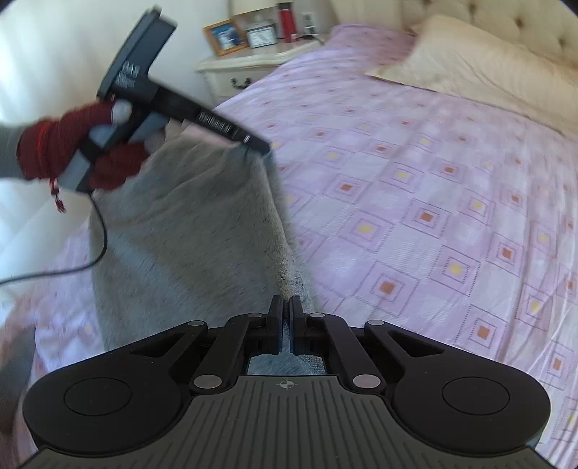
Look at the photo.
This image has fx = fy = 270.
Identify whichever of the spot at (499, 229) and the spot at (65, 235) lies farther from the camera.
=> I'd go with the spot at (65, 235).
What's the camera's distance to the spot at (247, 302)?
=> About 17.2 centimeters from the camera.
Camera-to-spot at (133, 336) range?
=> 17.8 centimeters or so.
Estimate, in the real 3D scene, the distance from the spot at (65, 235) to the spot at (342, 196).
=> I'd say 112.3 centimeters.
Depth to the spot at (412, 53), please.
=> Close to 40.7 centimeters.
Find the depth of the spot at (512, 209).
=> It's 20.1 centimeters away.
